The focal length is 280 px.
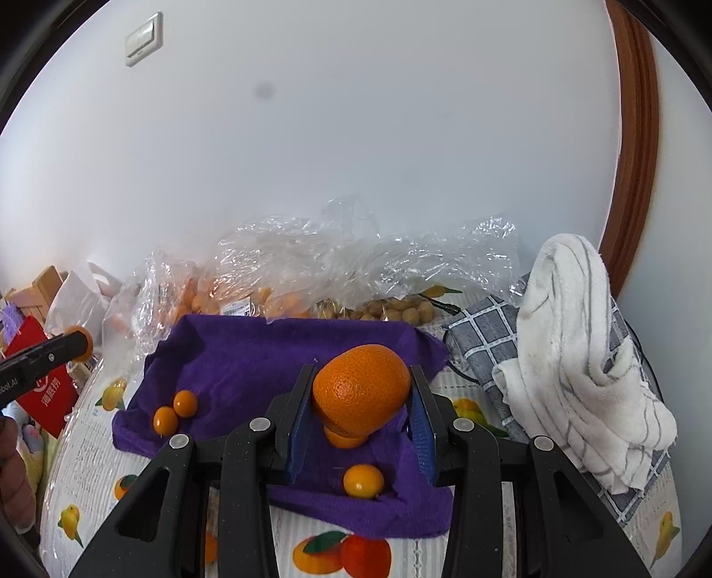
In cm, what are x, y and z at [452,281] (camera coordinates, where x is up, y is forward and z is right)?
(0.9, 29.8, 10.9)

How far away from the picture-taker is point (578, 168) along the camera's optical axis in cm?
29.4

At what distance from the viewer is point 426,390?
0.09 metres

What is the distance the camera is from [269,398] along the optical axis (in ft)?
0.91

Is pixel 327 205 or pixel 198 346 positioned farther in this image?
pixel 198 346

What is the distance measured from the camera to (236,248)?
37.2 centimetres

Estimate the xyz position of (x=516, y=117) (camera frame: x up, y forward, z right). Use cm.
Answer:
(23.8, 27.4, 21.5)

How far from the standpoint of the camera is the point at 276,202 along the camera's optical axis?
1.234 feet

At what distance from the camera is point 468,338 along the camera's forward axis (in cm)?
28.0

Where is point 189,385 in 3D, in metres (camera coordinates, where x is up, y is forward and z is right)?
(-0.122, 0.292, -0.216)

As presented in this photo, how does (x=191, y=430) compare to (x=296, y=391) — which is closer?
(x=296, y=391)

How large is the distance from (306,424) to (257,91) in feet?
1.28

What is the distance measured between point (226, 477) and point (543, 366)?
0.28m

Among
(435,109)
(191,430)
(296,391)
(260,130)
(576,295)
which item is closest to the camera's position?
(296,391)

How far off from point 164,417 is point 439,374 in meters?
0.32

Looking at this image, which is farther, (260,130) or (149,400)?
(260,130)

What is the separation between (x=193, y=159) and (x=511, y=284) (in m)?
0.46

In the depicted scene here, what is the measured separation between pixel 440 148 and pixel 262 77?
0.852 feet

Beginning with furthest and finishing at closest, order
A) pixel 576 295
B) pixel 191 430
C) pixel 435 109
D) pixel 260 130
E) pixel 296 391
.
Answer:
1. pixel 260 130
2. pixel 435 109
3. pixel 191 430
4. pixel 576 295
5. pixel 296 391

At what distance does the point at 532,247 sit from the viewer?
0.38m

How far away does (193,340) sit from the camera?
1.122 feet

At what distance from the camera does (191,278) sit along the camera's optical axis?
15.28 inches

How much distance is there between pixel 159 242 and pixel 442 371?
53.5 cm
